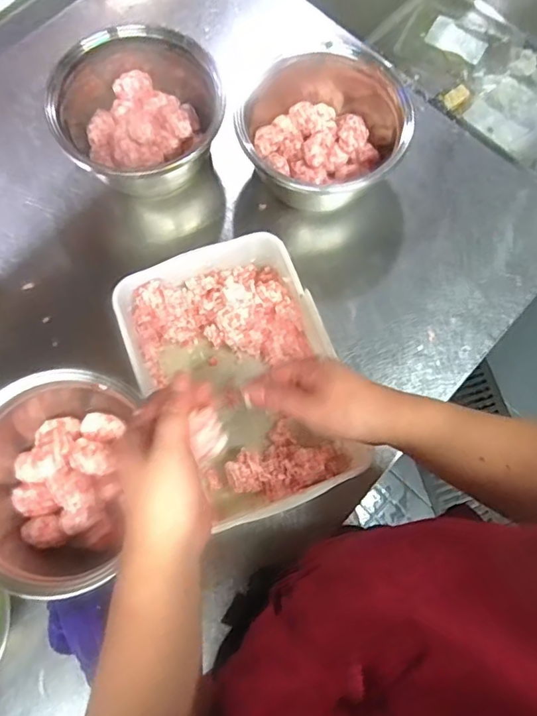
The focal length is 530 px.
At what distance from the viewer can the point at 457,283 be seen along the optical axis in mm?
685

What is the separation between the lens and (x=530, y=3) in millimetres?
1119

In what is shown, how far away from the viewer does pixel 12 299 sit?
67.0 cm

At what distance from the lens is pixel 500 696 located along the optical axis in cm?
21.8

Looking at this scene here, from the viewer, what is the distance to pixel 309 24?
0.808 m

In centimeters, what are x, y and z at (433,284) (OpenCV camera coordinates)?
(21.4, -9.6, 68.5)

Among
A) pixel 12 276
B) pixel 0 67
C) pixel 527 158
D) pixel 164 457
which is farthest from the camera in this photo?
pixel 527 158

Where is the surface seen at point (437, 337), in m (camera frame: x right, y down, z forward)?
(0.214, -0.026, 0.670)

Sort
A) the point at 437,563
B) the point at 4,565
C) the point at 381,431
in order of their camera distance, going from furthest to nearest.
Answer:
the point at 4,565 → the point at 381,431 → the point at 437,563

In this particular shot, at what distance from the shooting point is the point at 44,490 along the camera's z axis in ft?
1.905

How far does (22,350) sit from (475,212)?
616 mm

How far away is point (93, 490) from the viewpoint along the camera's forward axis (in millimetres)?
563

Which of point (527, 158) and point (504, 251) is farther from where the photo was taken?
point (527, 158)

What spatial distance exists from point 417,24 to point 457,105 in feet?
0.674

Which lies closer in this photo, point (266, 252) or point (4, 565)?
point (4, 565)

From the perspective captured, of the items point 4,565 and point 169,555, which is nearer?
point 169,555

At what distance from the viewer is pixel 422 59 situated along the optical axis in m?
1.117

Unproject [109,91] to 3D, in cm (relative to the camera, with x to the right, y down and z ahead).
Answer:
(-21.7, -36.3, 72.0)

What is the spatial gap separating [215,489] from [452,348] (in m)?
0.341

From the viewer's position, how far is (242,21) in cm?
80.2

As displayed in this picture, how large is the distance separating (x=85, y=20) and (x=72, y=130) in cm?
22.2

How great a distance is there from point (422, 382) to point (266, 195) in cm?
32.0

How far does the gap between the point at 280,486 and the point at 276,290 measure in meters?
0.224
